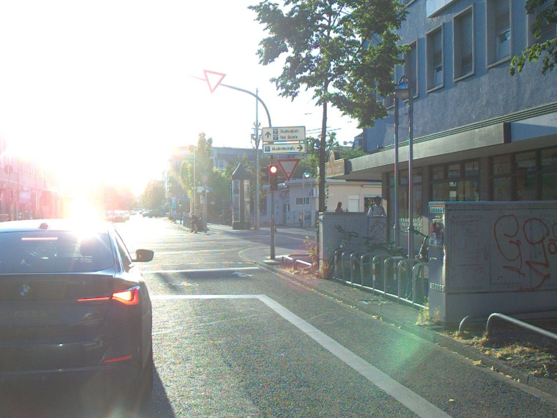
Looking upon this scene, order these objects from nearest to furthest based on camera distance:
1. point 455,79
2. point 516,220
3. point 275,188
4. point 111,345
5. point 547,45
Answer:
point 111,345 → point 547,45 → point 516,220 → point 455,79 → point 275,188

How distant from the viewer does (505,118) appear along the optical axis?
53.9 feet

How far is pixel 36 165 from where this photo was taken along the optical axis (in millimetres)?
63600

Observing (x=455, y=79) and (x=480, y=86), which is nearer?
(x=480, y=86)

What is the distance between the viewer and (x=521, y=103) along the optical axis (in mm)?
15754

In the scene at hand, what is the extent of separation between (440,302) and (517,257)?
3.97ft

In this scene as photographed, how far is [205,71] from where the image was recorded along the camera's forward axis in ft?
70.2

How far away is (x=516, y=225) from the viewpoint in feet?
30.0

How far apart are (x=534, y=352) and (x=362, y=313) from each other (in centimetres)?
369

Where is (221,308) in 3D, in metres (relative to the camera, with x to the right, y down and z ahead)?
(-0.95, 1.58, 10.66)

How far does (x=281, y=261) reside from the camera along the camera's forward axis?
2018 cm

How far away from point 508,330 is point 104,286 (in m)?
5.65

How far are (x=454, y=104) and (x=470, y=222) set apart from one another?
10772 mm

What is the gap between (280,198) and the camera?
67550 millimetres

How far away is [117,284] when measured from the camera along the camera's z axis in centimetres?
467

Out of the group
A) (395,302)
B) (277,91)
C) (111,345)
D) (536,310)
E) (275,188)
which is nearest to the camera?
(111,345)

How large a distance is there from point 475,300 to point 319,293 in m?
4.45

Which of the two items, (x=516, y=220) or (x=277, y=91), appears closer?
(x=516, y=220)

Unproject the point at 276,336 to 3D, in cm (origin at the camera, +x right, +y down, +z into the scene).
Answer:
(-3, 155, 823)

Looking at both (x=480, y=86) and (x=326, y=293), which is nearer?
(x=326, y=293)

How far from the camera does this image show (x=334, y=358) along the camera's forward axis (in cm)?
705

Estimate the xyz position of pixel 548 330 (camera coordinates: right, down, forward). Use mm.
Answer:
(3407, 1460, 8264)

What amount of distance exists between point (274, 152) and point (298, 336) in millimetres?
14306
